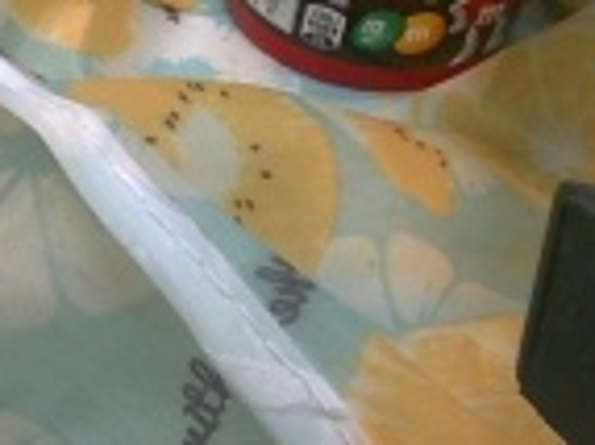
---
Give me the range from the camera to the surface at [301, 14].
approx. 7.4 inches

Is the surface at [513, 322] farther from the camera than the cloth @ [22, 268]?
yes

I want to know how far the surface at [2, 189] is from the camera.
approx. 3.8 inches

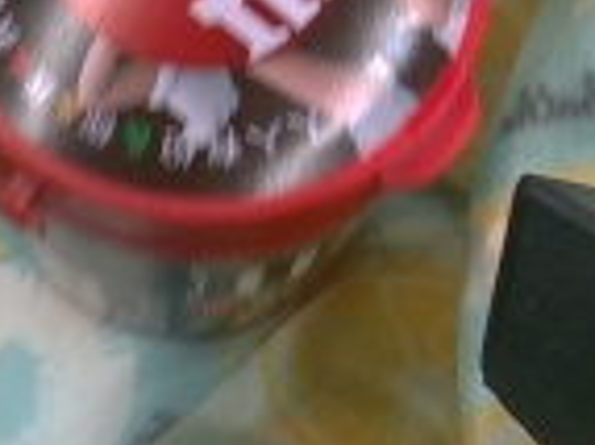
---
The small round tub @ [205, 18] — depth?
approx. 3.9 inches

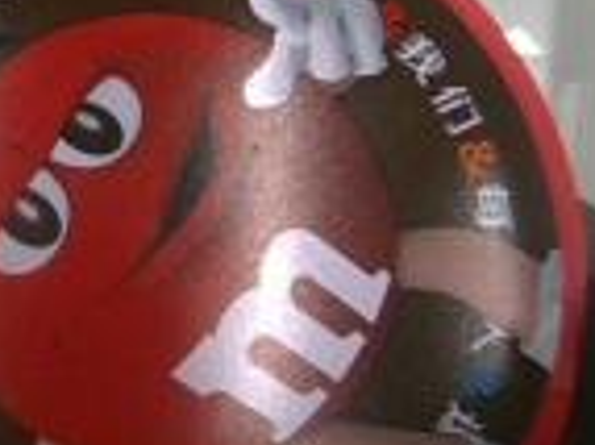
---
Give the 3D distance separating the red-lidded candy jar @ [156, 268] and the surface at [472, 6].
approx. 1.2 inches

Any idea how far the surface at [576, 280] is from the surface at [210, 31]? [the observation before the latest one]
approx. 1.7 inches

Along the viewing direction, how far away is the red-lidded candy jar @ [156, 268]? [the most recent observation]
approx. 2.6 inches

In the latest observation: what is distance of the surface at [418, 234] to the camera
approx. 2.8 inches

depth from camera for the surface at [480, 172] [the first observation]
approx. 6.7 inches

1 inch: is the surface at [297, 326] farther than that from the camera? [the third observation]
yes

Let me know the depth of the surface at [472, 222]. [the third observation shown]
approx. 2.8 inches

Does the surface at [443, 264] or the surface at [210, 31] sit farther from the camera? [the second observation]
the surface at [443, 264]

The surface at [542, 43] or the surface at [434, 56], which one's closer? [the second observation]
the surface at [434, 56]

